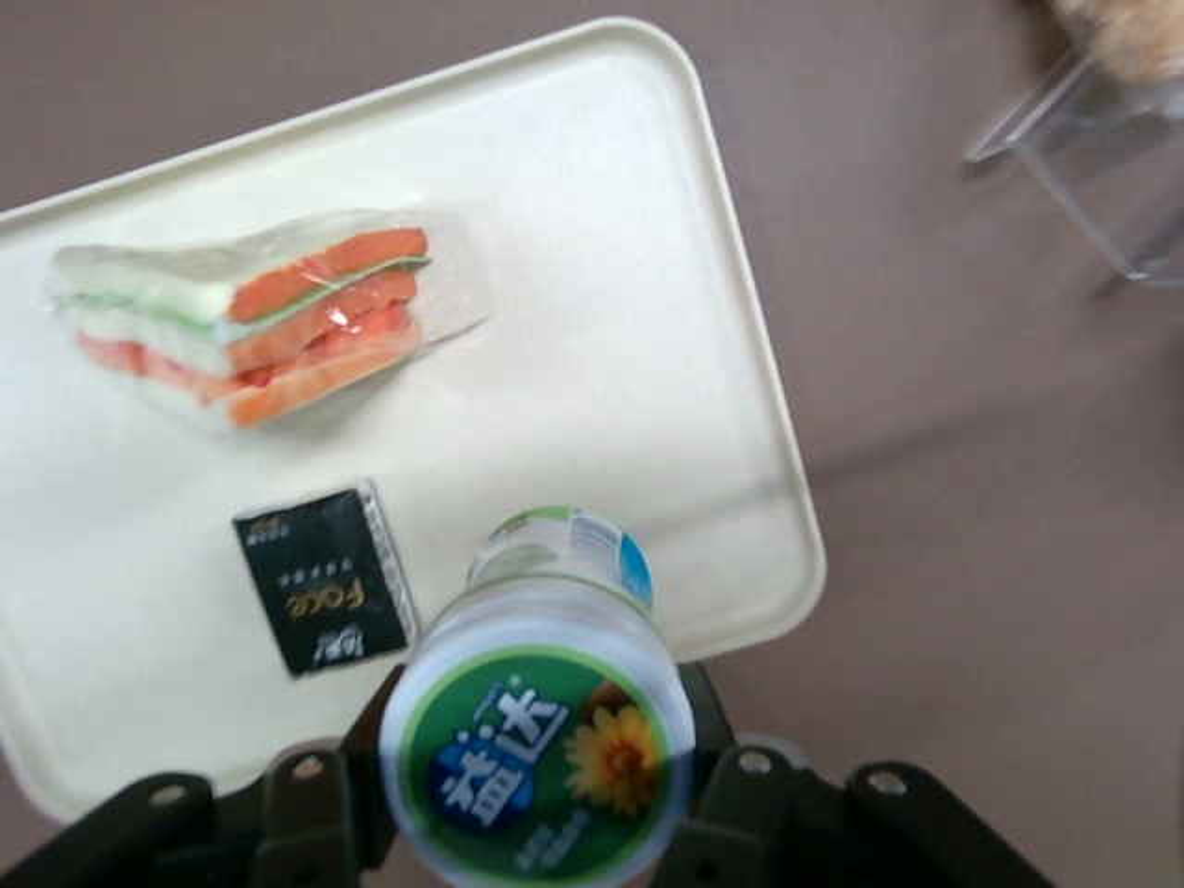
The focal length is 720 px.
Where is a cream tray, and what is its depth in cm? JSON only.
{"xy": [611, 259], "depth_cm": 30.2}
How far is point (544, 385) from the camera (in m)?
0.31
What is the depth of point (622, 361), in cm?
30.9
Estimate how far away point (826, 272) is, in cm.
30.6
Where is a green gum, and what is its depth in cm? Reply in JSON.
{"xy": [533, 752], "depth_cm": 12.3}
